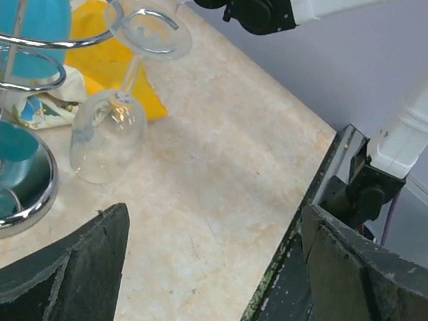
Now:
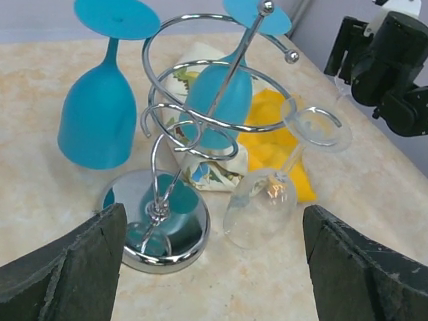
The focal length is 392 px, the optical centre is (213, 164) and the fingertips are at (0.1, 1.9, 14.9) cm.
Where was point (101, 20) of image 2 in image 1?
out of view
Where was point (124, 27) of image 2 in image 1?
out of view
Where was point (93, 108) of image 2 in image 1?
out of view
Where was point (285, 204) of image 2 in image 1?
[135, 126]
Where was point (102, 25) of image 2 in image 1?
out of view
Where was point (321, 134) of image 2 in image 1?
[157, 40]
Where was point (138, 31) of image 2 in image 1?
out of view
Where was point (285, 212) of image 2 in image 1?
[137, 134]
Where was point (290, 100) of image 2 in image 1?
[113, 3]
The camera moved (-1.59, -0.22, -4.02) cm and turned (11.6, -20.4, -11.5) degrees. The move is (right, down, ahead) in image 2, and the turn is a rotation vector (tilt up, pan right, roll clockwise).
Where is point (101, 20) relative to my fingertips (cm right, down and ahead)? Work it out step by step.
Match in image 1: out of view, so can't triangulate
Depth ≈ 32.6 cm
Right of the camera ≈ -9.4 cm
Down from the camera ≈ -12.1 cm
Offset = (right, down, depth) − fingertips = (-9.4, -12.1, 32.6) − (0.1, 1.9, 14.9) = (-9.5, -14.0, 17.7) cm
Between the fingers? no
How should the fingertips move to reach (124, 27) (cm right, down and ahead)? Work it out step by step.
Match in image 1: out of view, so can't triangulate
Depth ≈ 33.1 cm
Right of the camera = (x − centre x) × depth / focal length = (124 − 213) × 33.1 / 392 = -7.5 cm
Down from the camera = (y − centre y) × depth / focal length = (27 − 164) × 33.1 / 392 = -11.6 cm
Offset = (right, down, depth) − fingertips = (-7.5, -11.6, 33.1) − (0.1, 1.9, 14.9) = (-7.6, -13.5, 18.2) cm
Between the fingers? no
